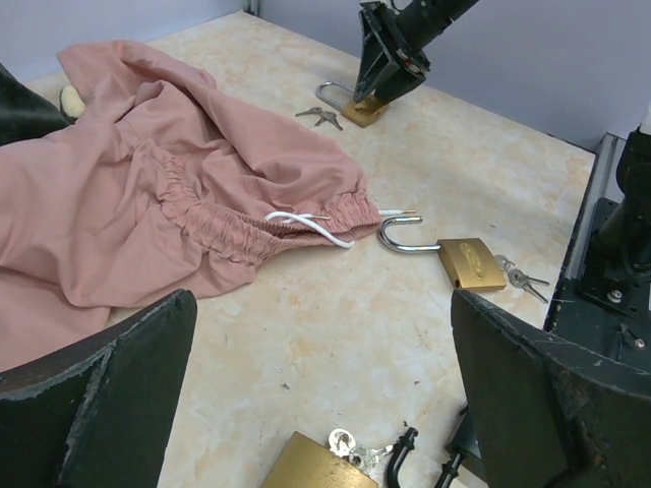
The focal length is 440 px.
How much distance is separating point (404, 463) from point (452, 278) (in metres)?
0.191

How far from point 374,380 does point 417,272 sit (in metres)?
0.133

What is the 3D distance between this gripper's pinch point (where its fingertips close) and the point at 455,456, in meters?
0.229

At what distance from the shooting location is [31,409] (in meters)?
0.065

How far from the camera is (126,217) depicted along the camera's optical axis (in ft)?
1.245

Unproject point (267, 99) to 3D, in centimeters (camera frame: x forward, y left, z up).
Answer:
(64.6, 8.6, 21.3)

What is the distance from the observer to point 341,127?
0.619m

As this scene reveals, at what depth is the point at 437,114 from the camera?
691 millimetres

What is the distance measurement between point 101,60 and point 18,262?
330mm

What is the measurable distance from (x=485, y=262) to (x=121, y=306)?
344 mm

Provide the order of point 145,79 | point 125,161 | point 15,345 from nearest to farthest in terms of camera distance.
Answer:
point 15,345, point 125,161, point 145,79

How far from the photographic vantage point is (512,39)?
2.346 ft

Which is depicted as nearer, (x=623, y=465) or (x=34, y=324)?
(x=623, y=465)

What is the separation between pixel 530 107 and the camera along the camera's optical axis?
2.484ft

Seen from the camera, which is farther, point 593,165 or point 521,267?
point 593,165

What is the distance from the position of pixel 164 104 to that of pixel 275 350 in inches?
12.16

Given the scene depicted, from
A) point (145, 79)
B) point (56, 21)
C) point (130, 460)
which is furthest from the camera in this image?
point (56, 21)

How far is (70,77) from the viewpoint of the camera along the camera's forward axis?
20.45 inches

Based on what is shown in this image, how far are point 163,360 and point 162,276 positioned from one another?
26.2 cm

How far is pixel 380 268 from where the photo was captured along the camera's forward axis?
44.5cm

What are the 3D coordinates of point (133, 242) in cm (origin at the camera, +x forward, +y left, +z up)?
(36.8, 16.1, 0.1)

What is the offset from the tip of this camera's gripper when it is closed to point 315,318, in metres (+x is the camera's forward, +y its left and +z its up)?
(0.242, 0.008, -0.047)

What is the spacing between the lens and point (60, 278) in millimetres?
336

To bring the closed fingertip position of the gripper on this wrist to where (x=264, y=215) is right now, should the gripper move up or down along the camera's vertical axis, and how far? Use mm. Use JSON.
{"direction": "up", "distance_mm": 48}

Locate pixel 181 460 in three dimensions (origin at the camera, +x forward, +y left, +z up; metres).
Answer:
(0.296, 0.098, -0.147)

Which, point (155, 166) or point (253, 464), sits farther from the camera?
point (155, 166)

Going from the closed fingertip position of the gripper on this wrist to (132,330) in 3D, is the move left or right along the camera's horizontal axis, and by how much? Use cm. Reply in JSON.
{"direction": "left", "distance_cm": 4.4}
